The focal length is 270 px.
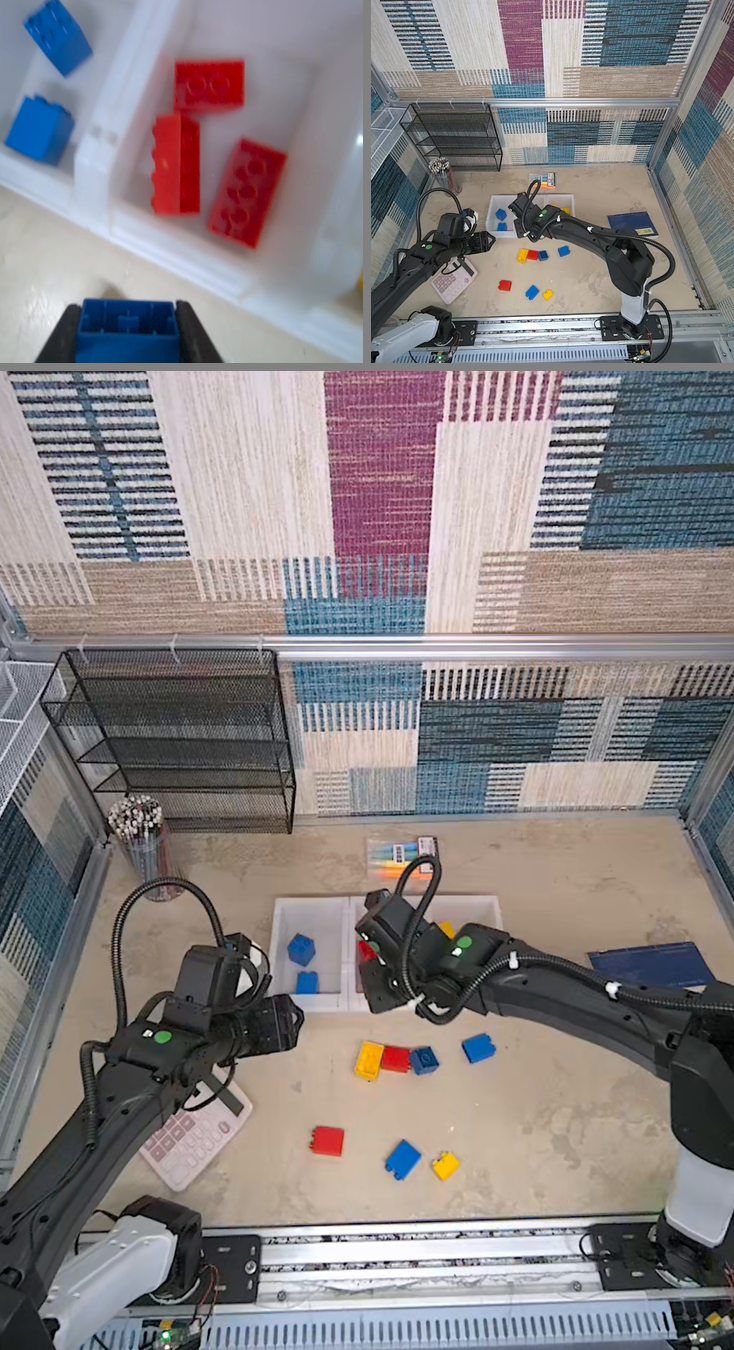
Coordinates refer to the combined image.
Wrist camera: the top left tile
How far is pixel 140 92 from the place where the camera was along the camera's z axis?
5.57 inches

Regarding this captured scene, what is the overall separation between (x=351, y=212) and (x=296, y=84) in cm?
11.4

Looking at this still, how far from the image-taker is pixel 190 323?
0.09 meters

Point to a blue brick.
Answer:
(127, 352)

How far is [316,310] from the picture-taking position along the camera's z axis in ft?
0.56

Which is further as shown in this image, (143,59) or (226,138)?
(226,138)

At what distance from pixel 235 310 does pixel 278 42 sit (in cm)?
18.5

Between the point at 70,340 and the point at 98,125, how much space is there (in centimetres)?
9.6

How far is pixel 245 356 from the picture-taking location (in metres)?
0.22

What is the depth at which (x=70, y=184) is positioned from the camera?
0.571 feet

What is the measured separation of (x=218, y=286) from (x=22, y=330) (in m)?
0.16

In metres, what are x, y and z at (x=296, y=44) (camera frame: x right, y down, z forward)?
(0.078, -0.091, 0.208)

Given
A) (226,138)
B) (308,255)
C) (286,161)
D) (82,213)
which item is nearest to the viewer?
(308,255)

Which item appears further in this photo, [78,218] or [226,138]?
[226,138]

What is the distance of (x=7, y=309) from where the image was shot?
0.683ft

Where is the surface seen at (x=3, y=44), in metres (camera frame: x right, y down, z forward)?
(-0.133, -0.097, 0.180)

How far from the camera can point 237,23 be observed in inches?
8.05

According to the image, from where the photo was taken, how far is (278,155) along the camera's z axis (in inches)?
7.76
